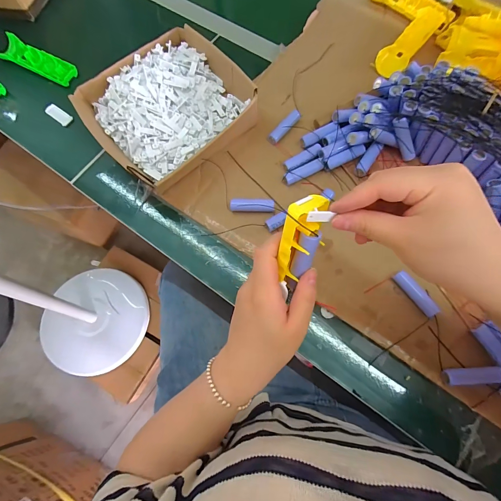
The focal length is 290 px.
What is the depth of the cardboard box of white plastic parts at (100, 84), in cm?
47.9
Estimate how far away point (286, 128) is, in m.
0.474
